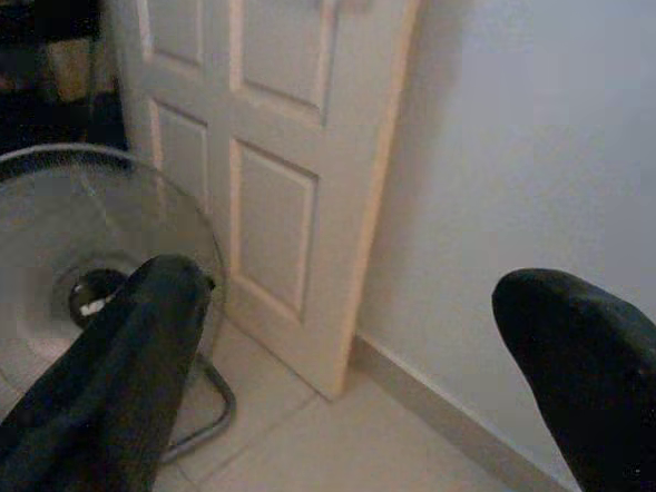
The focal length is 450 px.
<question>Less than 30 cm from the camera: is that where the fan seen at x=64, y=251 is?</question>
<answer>no</answer>
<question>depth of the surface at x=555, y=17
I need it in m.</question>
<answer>It's roughly 0.532 m from the lens.</answer>
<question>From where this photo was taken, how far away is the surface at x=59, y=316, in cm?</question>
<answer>I'd estimate 58.8 cm.</answer>
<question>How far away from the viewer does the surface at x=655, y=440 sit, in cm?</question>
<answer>It's roughly 6.6 cm from the lens.</answer>
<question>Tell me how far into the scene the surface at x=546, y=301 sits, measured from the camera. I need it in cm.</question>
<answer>Estimated at 8.6 cm.</answer>
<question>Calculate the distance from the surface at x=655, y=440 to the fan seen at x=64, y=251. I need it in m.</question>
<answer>About 0.663 m.</answer>
